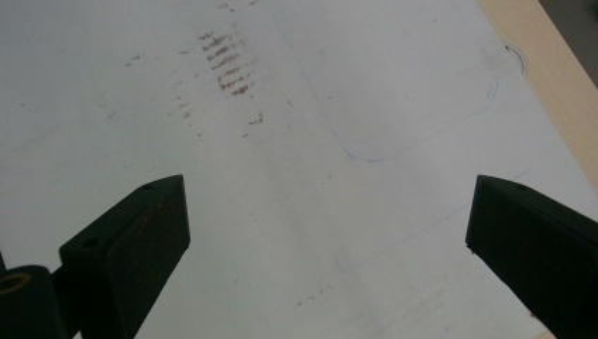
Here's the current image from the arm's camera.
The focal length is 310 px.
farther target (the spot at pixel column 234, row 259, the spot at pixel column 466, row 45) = The spot at pixel column 466, row 45.
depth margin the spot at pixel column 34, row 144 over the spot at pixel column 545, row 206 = 20 cm.
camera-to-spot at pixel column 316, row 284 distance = 26 cm.
